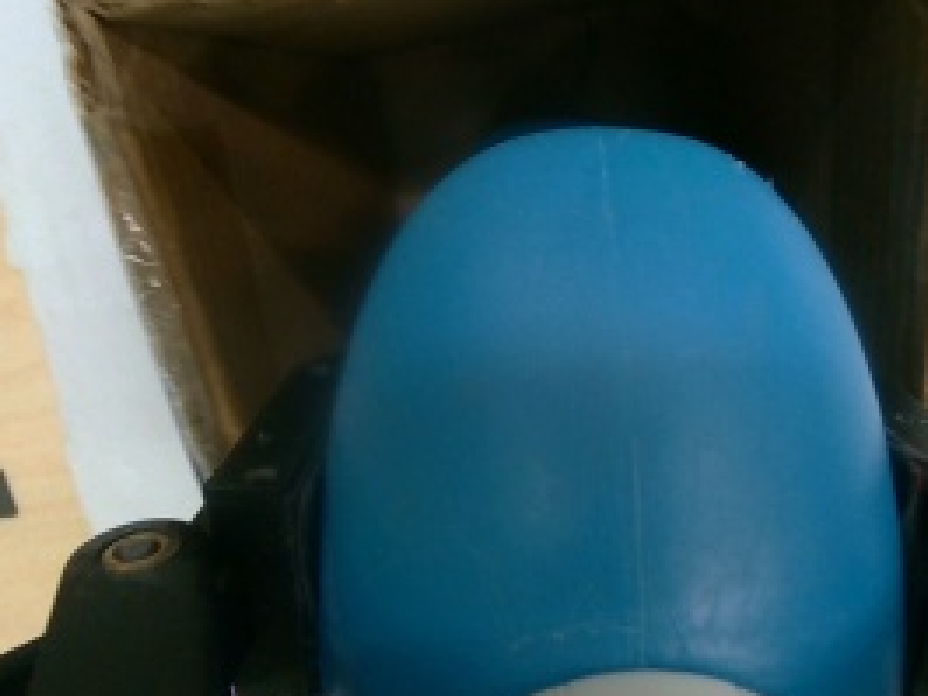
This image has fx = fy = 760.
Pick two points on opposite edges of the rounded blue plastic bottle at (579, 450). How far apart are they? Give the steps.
True size ≈ 5.5 cm
Edge pixels: (329, 452), (883, 448)
Size in pixels = √((883 − 329)² + (452 − 448)²) = 554 px
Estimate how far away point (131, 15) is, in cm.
8.8
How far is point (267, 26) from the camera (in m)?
0.112
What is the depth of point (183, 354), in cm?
9.9
